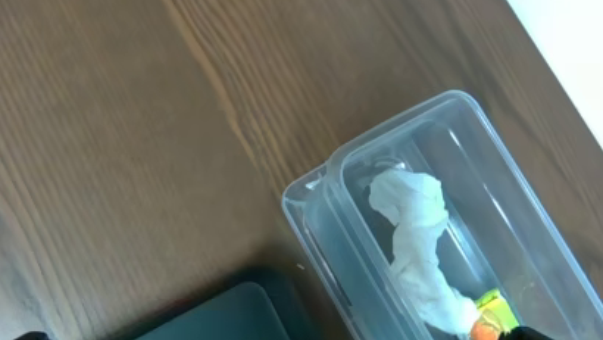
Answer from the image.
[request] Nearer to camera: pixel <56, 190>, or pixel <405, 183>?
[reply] Pixel <56, 190>.
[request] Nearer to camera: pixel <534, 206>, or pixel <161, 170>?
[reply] Pixel <161, 170>.
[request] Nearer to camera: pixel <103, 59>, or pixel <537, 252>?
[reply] Pixel <103, 59>.
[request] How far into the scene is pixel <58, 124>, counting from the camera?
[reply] 35.9 cm.
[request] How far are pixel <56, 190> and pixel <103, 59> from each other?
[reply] 11.5 cm.
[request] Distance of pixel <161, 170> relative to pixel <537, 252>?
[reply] 35.2 cm.
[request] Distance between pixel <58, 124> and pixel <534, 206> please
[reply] 41.1 cm.
